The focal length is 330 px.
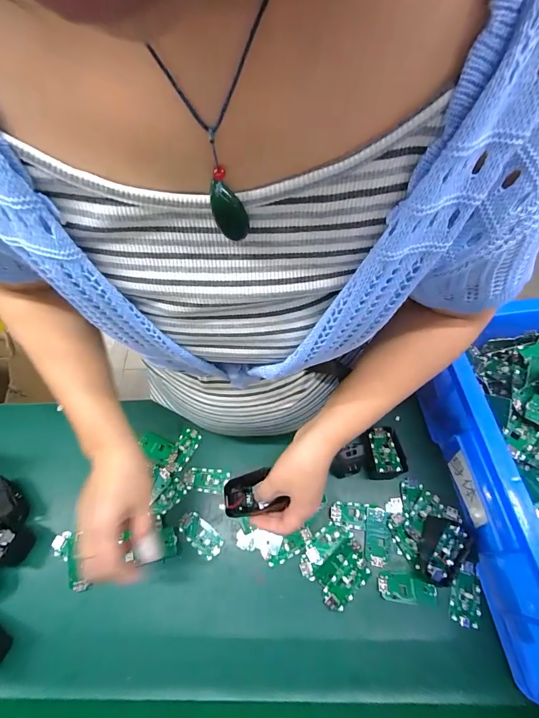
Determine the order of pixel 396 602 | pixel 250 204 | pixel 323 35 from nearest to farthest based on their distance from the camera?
pixel 323 35
pixel 250 204
pixel 396 602

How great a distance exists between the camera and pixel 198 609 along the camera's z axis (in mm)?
407

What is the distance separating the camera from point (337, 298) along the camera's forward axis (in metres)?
0.196

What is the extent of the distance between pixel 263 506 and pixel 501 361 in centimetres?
37.0

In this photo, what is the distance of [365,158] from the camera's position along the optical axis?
14.6 centimetres

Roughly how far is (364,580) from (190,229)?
42.9cm

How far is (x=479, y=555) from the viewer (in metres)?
0.392

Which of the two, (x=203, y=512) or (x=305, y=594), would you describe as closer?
(x=305, y=594)

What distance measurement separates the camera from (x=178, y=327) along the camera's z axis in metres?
0.226

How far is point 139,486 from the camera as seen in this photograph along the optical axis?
327 millimetres

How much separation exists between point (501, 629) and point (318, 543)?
0.678 ft

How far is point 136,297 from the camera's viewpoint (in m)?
0.205

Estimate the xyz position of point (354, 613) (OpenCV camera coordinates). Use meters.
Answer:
(0.099, 0.296, 0.383)

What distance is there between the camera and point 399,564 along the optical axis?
1.307 ft

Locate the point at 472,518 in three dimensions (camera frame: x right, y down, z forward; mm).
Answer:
(251, 198, 408)

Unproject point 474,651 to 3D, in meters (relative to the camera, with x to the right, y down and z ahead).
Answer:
(0.222, 0.318, 0.357)

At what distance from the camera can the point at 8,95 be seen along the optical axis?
0.443ft

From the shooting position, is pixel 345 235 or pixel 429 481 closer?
pixel 345 235

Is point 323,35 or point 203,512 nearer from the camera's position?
point 323,35

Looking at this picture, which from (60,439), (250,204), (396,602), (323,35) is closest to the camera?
(323,35)

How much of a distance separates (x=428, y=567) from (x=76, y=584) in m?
0.421

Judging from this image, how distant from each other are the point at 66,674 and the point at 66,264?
48.1 cm

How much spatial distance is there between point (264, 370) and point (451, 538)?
315 millimetres
